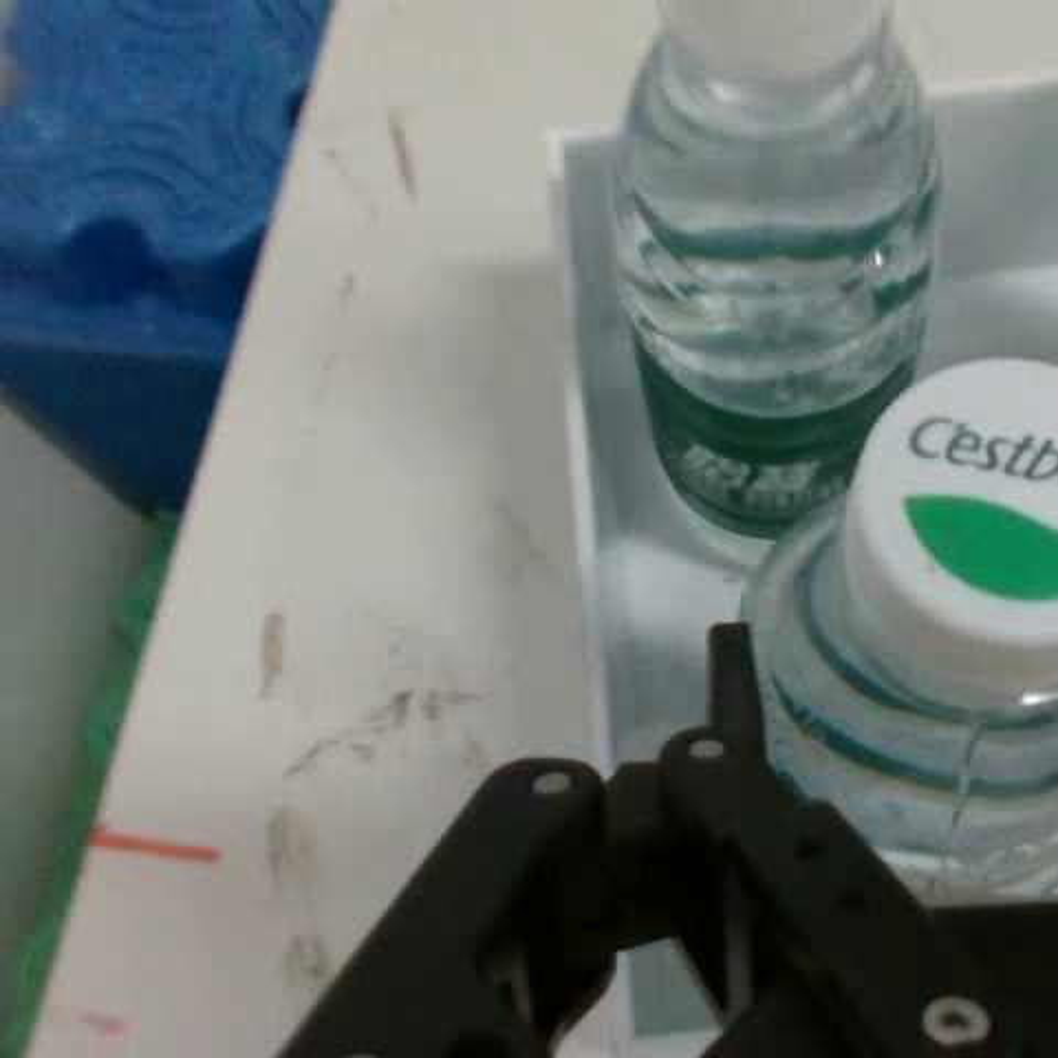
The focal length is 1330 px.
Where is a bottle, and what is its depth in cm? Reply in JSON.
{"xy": [776, 155], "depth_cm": 19.2}
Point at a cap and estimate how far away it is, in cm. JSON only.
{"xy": [1010, 523], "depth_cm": 14.1}
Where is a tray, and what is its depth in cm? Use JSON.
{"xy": [1041, 153], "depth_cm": 31.3}
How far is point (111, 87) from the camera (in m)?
0.46
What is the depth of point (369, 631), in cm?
34.0
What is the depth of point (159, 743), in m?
0.33
